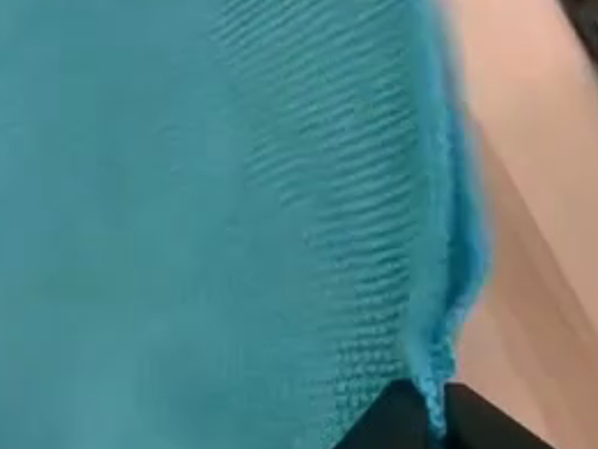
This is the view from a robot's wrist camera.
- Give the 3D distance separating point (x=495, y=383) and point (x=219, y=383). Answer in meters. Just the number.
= 0.079
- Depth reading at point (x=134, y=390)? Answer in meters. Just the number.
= 0.140
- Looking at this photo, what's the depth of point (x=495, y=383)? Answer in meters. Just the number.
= 0.183
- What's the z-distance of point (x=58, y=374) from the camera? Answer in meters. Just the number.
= 0.138
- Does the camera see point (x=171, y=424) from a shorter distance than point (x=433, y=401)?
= no
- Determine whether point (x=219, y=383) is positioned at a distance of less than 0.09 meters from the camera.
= no
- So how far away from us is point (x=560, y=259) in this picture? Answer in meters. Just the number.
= 0.211
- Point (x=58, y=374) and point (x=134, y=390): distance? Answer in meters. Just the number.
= 0.014
